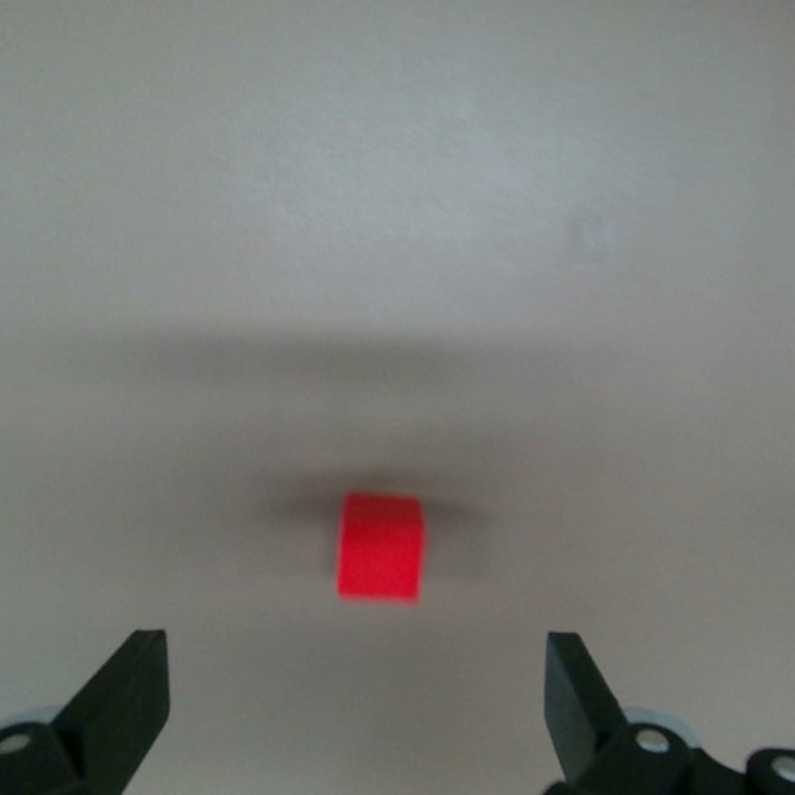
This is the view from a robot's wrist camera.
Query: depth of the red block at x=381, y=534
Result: Roughly 0.374m.
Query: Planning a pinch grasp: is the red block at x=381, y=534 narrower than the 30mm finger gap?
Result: No.
